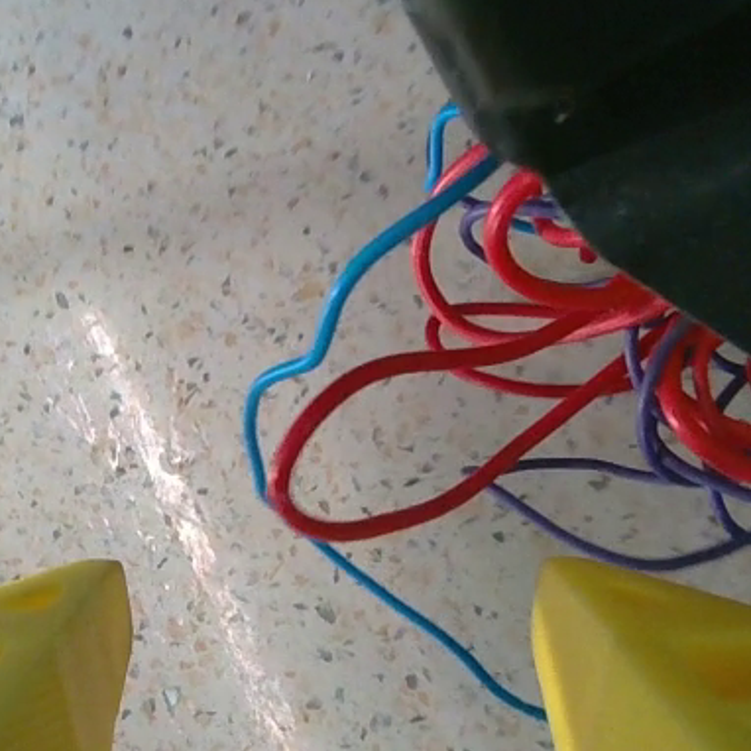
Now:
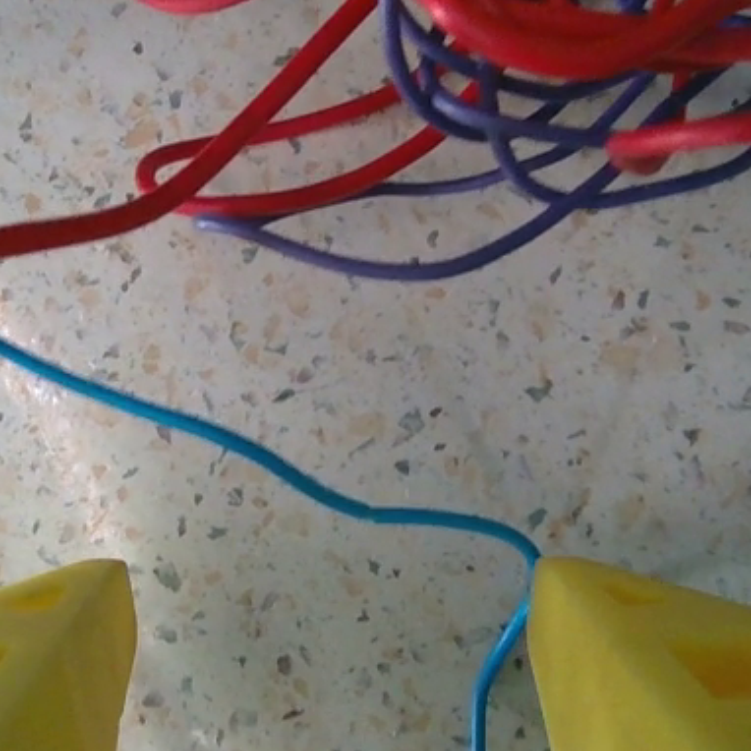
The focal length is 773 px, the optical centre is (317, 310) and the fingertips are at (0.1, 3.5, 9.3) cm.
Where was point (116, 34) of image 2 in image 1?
[291, 221]
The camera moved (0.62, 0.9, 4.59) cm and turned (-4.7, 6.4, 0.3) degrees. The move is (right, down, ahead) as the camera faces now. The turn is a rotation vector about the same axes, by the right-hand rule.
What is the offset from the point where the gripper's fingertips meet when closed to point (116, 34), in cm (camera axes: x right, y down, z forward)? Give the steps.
Match in image 1: (291, 221)
Lens distortion: small
With the camera's turn undone = (291, 221) rotated by (4.7, -6.4, -0.3) degrees = (202, 155)
Parallax in y = 155 − 34 = 121 px
Pixels from centre = 155 − 310 = -155 px
Depth = (focal length × move down − pixels from centre × move ahead) / parallax = (773 × 0.9 − (-155) × 4.59) / 121 = (695.7 − (-711.45)) / 121 = 1407.15 / 121 = 11.6 cm
Right of the camera = (x − centre x) × depth / focal length = (116 − 317) × 11.6 / 773 = -3.0 cm
Down from the camera = (y − centre y) × depth / focal length = (34 − 310) × 11.6 / 773 = -4.1 cm
From the fingertips = (right, down, depth) − fingertips = (-3.0, -4.1, 11.6) − (0.1, 3.5, 9.3) = (-3.1, -7.6, 2.3) cm
Between the fingers? no
